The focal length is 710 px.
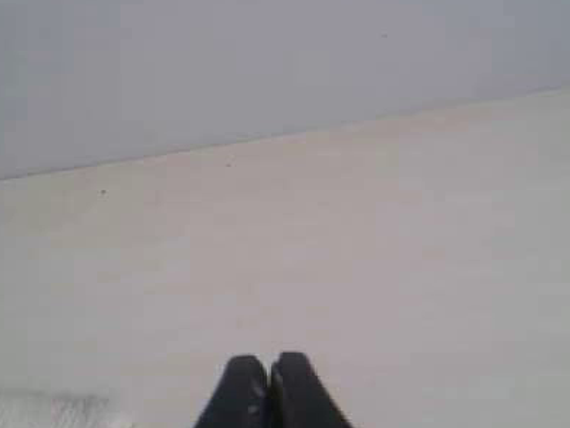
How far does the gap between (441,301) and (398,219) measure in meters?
0.102

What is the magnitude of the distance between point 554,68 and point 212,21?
320mm

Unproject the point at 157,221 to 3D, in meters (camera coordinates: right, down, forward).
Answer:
(-0.105, 0.006, 0.583)

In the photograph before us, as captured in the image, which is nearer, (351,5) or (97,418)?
(97,418)

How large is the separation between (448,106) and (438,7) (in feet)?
0.325

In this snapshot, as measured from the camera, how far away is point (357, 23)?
0.640m

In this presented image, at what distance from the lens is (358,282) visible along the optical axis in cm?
47.6

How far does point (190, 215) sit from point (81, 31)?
198mm

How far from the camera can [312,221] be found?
1.807ft

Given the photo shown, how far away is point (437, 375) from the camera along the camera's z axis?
0.394 meters

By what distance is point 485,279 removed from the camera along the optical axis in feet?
1.515

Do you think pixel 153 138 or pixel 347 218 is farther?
pixel 153 138

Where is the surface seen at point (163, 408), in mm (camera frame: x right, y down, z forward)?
(-68, 109, 399)

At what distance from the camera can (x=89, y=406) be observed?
0.407m

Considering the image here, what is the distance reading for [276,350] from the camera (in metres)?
0.429

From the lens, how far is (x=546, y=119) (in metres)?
0.648

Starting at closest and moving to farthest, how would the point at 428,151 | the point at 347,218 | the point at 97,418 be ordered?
the point at 97,418 < the point at 347,218 < the point at 428,151

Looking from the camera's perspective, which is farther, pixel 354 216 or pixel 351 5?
pixel 351 5

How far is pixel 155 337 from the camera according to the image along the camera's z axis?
17.91 inches

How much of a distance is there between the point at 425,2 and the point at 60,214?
1.212 feet

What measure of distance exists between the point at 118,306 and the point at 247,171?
0.199m

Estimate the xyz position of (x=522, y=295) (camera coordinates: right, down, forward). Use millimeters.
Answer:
(145, 49, 444)

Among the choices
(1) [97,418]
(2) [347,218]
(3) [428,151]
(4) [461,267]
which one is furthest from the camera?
(3) [428,151]
